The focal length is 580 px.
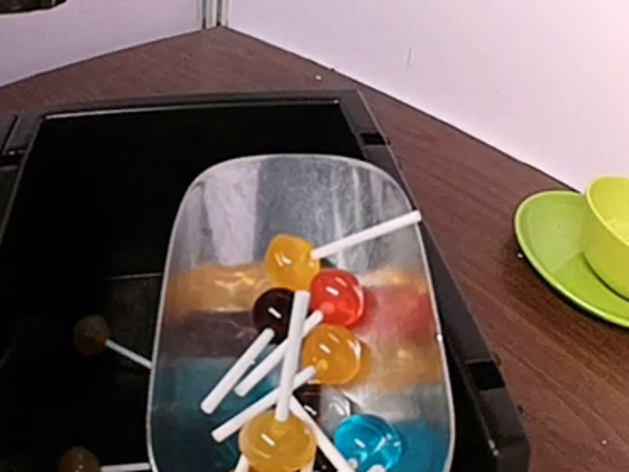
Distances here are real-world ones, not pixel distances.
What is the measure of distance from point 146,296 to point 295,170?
0.344ft

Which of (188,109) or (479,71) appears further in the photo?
(479,71)

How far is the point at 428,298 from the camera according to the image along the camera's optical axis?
0.401ft

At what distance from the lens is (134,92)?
0.53 meters

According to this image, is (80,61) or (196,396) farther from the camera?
(80,61)

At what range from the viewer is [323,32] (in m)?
0.65

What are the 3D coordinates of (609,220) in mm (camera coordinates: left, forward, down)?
(-222, 395, -15)

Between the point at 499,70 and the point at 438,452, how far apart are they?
0.48 metres

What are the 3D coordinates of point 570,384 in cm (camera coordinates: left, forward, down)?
(-14.7, 29.6, 8.2)

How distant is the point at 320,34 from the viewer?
655 mm

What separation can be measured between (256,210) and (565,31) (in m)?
0.42

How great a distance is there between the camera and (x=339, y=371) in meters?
0.12

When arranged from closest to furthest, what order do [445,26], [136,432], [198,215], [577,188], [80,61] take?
[198,215]
[136,432]
[577,188]
[445,26]
[80,61]

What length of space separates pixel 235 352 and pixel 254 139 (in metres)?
0.10

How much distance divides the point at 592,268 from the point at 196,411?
344 millimetres

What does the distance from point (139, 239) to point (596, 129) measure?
41.6cm

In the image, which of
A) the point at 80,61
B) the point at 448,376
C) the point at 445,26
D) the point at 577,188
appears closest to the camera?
the point at 448,376

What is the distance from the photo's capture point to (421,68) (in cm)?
57.5

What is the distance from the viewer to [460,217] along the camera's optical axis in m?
0.41

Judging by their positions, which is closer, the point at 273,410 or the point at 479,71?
the point at 273,410

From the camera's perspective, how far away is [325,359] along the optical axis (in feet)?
0.41

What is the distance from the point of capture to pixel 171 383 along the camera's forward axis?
4.29 inches

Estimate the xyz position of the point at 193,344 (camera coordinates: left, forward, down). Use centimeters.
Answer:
(2.6, 12.0, 2.3)
